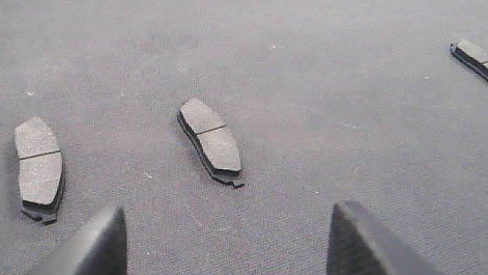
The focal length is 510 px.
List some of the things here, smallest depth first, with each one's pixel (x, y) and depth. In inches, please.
black brake pad: [41, 175], 16.0 in
black brake pad: [216, 145], 17.8 in

